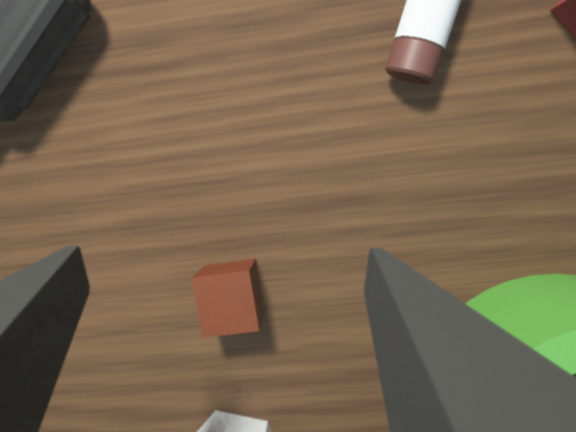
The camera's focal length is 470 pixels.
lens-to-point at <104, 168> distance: 185 mm
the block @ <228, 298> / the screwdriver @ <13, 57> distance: 113 mm
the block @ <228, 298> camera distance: 169 mm
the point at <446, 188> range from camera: 177 mm
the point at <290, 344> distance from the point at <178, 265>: 55 mm
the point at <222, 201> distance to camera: 184 mm
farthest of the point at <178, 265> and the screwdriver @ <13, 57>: The point at <178, 265>
